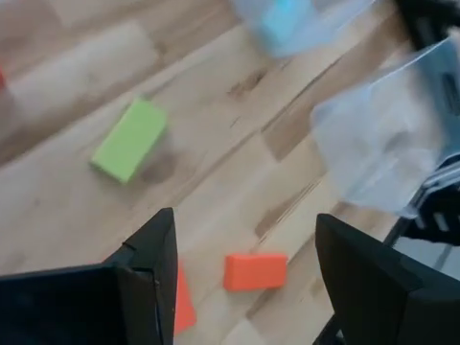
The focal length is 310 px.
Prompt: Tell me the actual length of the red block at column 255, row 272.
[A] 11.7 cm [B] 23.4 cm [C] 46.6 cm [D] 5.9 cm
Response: [D]

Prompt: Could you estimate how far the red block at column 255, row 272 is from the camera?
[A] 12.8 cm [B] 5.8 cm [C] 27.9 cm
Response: [C]

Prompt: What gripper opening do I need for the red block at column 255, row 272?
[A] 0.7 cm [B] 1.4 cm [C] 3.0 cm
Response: [C]

